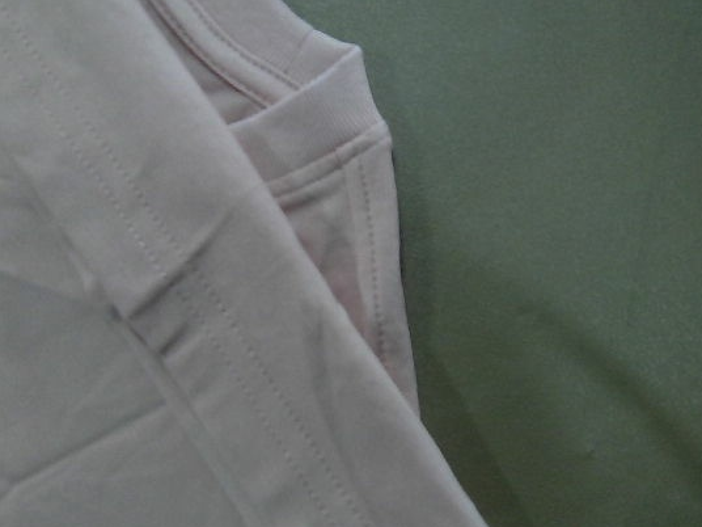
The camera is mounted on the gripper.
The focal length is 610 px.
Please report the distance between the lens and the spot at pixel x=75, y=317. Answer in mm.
143
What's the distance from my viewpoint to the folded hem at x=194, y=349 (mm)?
140
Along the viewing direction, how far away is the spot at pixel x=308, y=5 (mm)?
150
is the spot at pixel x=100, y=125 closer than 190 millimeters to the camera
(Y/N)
Y
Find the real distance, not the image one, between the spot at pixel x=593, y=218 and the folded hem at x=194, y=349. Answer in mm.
99
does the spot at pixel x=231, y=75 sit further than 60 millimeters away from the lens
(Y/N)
Y
